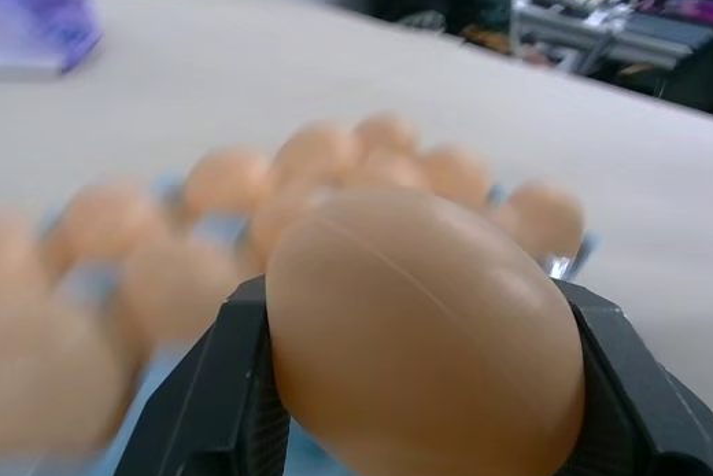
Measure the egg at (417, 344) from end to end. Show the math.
Actual size: about 4.8 cm
Edge pixels: (297, 223), (548, 475)
Apparent size = sqrt((548 - 297)^2 + (475 - 223)^2) = 356 px
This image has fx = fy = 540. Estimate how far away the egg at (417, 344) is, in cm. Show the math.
Depth = focal length * actual size / apparent size = 540 * 4.8 / 356 = 7.3 cm
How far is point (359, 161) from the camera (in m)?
0.23
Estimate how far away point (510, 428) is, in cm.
6.7
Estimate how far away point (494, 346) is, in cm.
6.8
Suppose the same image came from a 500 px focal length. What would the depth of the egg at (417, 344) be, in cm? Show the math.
Depth = focal length * actual size / apparent size = 500 * 4.8 / 356 = 6.7 cm
